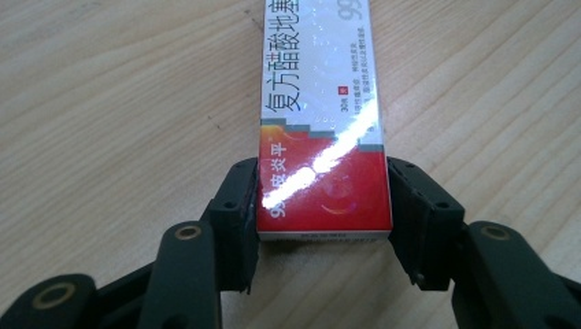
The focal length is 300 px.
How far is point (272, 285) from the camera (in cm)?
10.3
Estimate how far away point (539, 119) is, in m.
0.121
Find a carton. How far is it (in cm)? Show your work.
Pixel: (322, 137)
Edges: (261, 119), (378, 119)
Span in the image = 378 - 261 = 117 px
Actual span ≈ 3.6 cm
Distance = focal length × actual span / span in the image = 300 × 3.6 / 117 = 9.2 cm
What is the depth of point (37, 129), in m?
0.125
